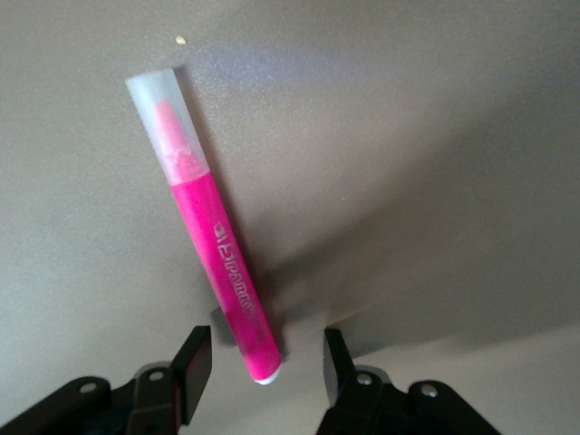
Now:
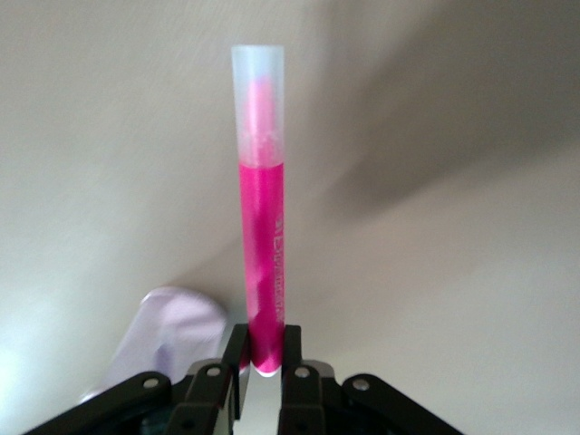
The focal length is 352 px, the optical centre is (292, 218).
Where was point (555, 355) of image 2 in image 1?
out of view
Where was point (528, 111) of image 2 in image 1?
[450, 339]
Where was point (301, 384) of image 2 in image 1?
on the gripper
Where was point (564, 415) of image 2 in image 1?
out of view
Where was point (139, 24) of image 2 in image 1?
[30, 169]
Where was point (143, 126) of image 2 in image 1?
[18, 267]
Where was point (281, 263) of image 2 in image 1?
moved
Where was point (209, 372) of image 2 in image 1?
on the gripper
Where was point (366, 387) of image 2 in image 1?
on the gripper
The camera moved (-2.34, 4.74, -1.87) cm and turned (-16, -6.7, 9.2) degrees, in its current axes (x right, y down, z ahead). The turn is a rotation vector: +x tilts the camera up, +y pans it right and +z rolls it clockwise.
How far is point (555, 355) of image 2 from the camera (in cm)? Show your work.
In image 1: out of view, so can't triangulate
Depth ≈ 29.0 cm
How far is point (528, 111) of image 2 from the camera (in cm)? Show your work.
In image 1: (450, 339)
Lens distortion: small
With the camera's turn undone = (450, 339) rotated by (16, 6.7, -9.2) degrees = (504, 211)
Parallax in y = 211 − 111 = 100 px
Pixels from centre = 211 − 218 = -7 px
Depth = (focal length × move down − pixels from centre × move ahead) ÷ parallax = (352 × 4.74 − (-7) × (-1.87)) ÷ 100 = (1668.48 − 13.09) ÷ 100 = 1655.39 ÷ 100 = 16.6 cm
